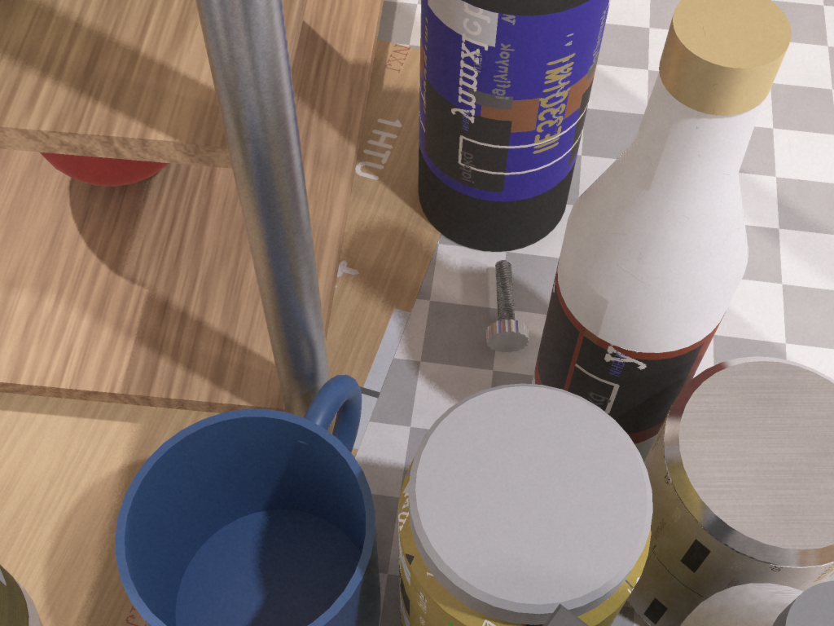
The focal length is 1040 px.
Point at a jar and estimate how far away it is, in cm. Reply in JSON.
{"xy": [522, 513], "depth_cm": 29.5}
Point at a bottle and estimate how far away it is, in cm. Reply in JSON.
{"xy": [665, 223], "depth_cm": 30.7}
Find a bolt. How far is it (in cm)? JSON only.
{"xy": [506, 326], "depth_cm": 46.5}
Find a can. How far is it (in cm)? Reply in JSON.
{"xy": [739, 487], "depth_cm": 32.8}
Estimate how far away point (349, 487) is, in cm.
36.9
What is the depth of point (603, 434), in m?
0.31
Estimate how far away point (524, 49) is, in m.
0.40
